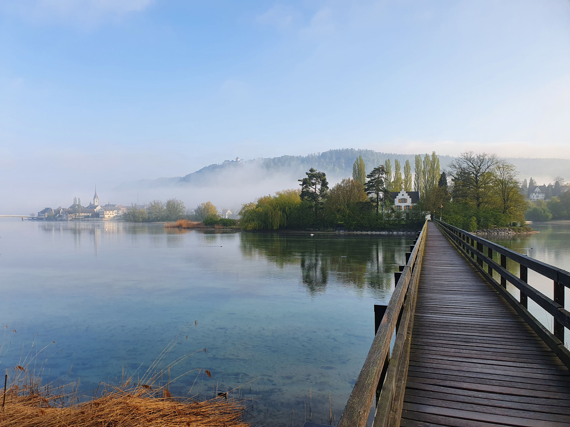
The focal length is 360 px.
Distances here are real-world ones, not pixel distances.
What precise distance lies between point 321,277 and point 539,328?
36.3 feet

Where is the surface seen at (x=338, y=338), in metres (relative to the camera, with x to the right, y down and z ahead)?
(1.15, 2.71, 7.85)

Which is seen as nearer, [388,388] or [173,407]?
[388,388]

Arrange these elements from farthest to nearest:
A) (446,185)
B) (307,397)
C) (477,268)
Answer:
(446,185), (477,268), (307,397)

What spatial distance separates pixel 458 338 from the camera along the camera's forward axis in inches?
168

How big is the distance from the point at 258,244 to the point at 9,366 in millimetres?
26460

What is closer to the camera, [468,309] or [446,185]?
[468,309]

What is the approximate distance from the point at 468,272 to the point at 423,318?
4.78 meters

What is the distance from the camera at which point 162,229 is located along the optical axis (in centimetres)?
6725

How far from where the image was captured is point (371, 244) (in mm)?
31969

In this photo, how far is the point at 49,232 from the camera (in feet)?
184

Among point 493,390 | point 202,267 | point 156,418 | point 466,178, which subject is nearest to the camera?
point 493,390

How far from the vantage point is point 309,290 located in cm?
1259

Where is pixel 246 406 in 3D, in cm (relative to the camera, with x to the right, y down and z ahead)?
(-54, 274, 512)

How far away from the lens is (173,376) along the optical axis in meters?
6.18

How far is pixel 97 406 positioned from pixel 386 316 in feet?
12.2

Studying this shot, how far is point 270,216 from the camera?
59.0 metres

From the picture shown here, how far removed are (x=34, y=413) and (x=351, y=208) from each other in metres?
53.3

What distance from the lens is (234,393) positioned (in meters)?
5.50

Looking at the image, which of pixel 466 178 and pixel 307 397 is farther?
pixel 466 178

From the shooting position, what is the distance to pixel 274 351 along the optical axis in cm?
715

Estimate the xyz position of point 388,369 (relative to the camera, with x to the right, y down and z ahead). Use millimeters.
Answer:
(701, 1056, 2451)

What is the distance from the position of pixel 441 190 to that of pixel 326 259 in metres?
39.6
